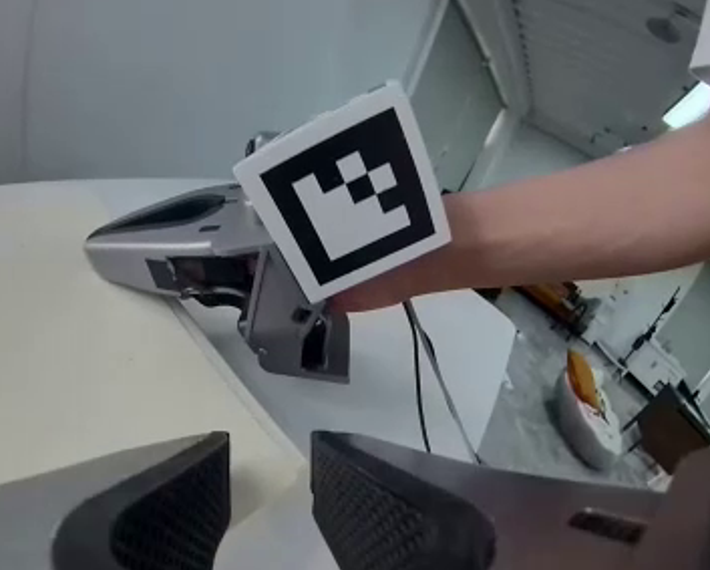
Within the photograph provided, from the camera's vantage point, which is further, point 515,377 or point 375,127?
point 515,377

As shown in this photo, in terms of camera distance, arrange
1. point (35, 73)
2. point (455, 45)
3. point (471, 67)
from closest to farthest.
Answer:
point (35, 73) → point (455, 45) → point (471, 67)

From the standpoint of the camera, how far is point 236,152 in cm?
111.9

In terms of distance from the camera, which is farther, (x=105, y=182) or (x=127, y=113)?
(x=127, y=113)

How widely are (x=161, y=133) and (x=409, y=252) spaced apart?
1.082m

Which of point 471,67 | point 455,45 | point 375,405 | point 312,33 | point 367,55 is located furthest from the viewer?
point 471,67

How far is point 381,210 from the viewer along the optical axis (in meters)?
0.115

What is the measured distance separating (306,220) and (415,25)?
2085 mm

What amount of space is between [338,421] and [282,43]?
4.310 feet

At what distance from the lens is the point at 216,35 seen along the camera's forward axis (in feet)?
2.530

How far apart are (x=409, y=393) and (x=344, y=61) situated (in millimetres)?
1543

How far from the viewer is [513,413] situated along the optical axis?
183.6 centimetres

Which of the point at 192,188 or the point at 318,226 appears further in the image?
the point at 192,188

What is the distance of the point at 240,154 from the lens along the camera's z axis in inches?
45.03

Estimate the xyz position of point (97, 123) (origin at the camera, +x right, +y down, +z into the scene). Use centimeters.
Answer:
(-73.5, -50.2, 63.1)

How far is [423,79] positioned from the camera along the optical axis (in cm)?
193.7

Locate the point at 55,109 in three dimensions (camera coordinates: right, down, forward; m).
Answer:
(-0.789, -0.509, 0.505)

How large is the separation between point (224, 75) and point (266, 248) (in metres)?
1.131

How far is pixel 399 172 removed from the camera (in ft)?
0.361

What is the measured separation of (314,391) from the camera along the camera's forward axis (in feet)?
0.781

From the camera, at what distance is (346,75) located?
135.4 centimetres

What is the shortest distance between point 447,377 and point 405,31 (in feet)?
6.324

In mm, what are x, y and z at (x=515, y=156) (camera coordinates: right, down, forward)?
(2118, -1607, 3738)
